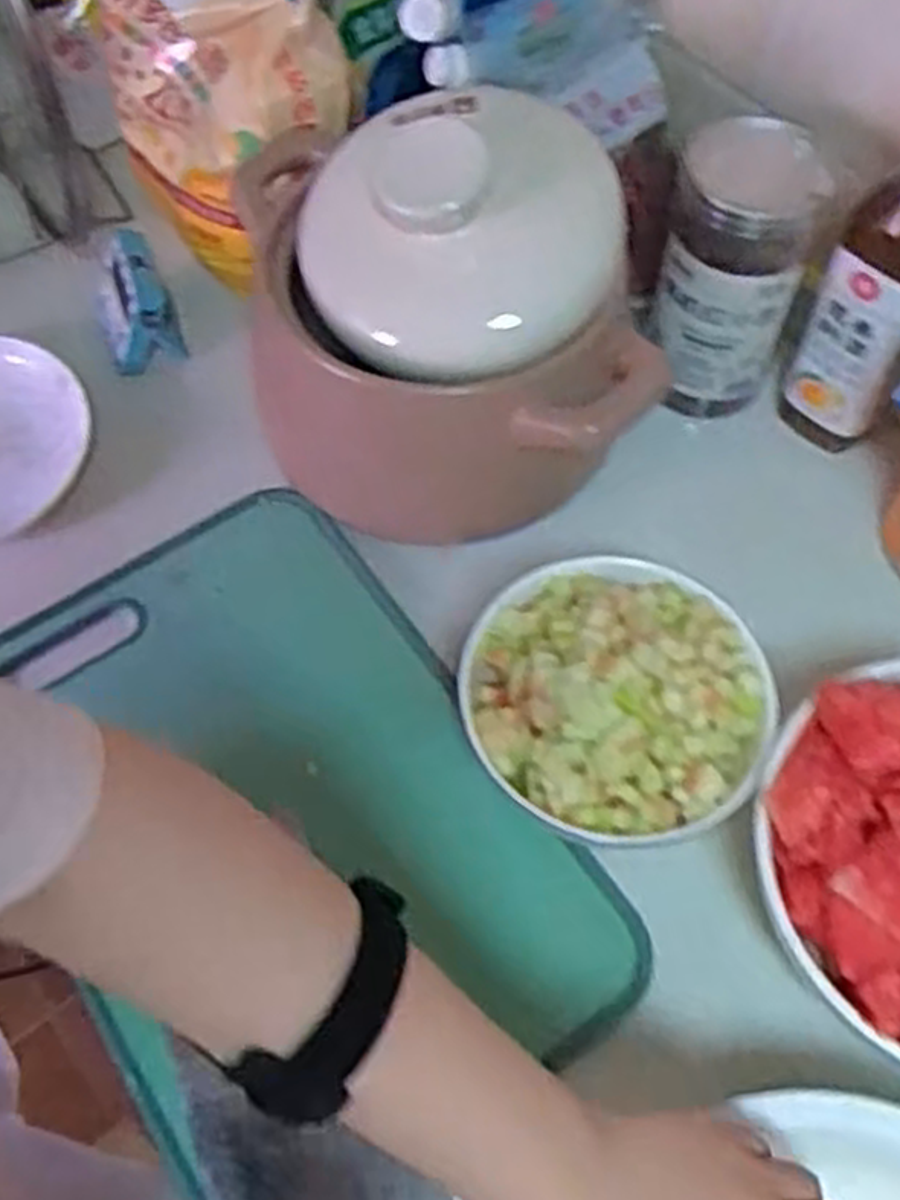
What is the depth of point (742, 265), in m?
0.683
